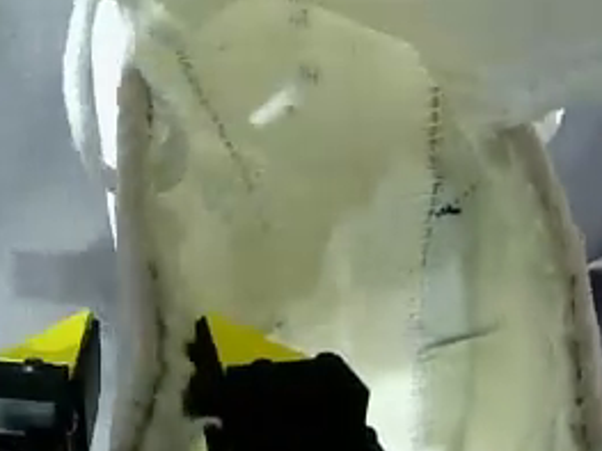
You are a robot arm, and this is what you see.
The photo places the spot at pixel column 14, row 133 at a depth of 5.5 inches.
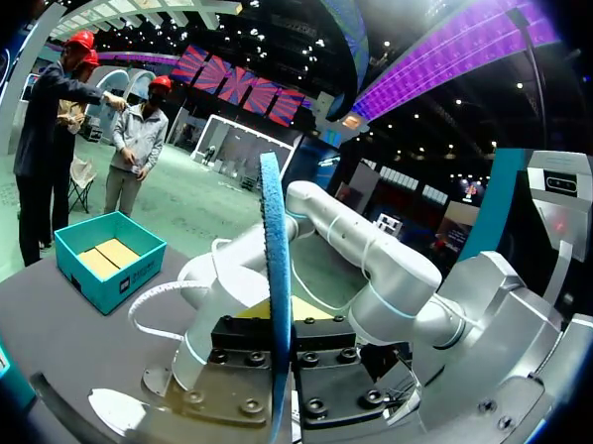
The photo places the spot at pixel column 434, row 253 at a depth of 170.6 inches.
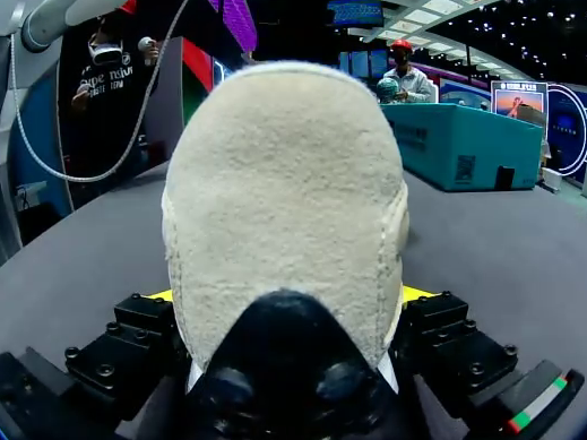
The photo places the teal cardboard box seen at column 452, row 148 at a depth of 11.7 inches.
